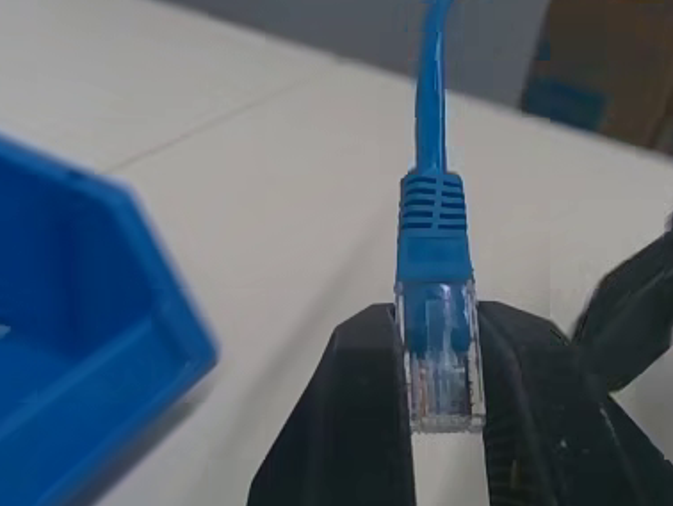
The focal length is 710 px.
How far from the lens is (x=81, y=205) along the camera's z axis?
0.225 m

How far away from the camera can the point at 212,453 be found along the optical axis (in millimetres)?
230

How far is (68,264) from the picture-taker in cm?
24.0

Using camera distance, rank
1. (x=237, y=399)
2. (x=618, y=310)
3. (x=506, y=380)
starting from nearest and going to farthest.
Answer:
(x=506, y=380) < (x=618, y=310) < (x=237, y=399)

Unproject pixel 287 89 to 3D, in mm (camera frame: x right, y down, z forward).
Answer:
(-36, -123, 536)

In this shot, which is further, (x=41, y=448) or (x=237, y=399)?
(x=237, y=399)

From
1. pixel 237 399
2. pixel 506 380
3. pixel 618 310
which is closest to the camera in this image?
pixel 506 380

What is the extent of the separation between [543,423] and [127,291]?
185 millimetres

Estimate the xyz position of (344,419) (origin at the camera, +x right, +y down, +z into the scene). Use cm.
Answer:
(0.1, 1.6, 6.8)

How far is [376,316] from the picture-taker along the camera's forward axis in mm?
93

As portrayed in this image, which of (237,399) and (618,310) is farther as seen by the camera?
(237,399)

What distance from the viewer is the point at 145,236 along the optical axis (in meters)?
0.222

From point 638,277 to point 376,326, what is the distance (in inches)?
3.57

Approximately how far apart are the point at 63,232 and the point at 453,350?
0.178 m

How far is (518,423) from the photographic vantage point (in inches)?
2.70

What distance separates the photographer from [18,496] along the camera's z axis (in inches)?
6.65

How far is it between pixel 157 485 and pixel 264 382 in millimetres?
57

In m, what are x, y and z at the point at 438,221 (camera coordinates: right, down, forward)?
(0.015, -0.005, 0.101)

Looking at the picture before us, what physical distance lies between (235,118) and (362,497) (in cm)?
43.0

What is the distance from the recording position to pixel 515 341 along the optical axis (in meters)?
0.083

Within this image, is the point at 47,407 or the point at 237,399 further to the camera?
the point at 237,399

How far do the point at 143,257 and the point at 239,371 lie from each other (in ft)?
0.209

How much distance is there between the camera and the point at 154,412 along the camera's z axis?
205 mm
